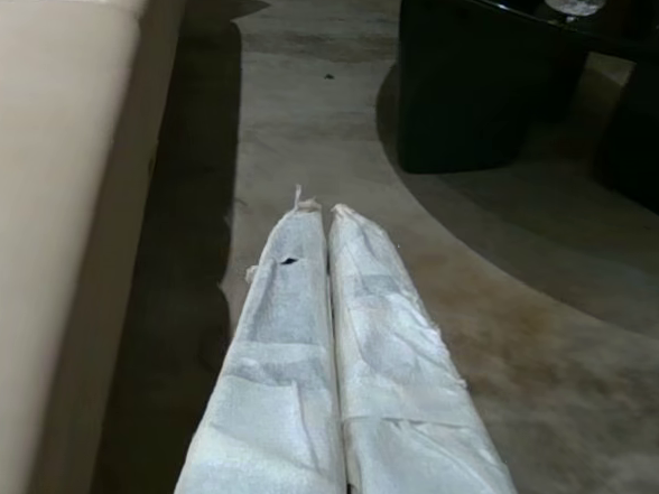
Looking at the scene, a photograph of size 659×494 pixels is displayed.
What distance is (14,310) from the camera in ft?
1.40

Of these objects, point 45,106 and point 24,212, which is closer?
point 24,212

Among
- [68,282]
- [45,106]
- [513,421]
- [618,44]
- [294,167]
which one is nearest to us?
[68,282]

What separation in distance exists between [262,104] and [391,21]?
0.52m

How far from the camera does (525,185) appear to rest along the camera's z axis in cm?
134.5

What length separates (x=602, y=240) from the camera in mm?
1256

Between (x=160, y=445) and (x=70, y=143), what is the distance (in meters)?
0.43

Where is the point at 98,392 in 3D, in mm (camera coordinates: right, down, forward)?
(-204, 129, 615)

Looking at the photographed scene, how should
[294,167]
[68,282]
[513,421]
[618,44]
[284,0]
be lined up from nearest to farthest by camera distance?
[68,282], [618,44], [513,421], [294,167], [284,0]

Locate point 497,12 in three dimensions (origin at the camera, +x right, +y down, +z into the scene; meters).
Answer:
(0.185, -0.262, 0.843)

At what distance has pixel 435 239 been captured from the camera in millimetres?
1204

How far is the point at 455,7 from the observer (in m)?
1.09

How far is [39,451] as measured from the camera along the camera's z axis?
15.17 inches

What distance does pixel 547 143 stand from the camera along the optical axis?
1455 millimetres

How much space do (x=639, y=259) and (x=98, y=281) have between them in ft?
3.14

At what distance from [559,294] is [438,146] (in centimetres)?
32.9

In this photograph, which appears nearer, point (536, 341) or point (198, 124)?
point (536, 341)

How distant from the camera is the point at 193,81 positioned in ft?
4.93

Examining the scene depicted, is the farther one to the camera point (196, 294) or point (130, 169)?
point (196, 294)

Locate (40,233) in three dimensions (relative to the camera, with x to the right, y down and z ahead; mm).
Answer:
(-200, -9, 482)

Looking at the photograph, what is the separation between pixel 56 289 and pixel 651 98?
3.560ft

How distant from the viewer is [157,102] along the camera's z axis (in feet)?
3.14

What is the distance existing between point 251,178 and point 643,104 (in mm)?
664
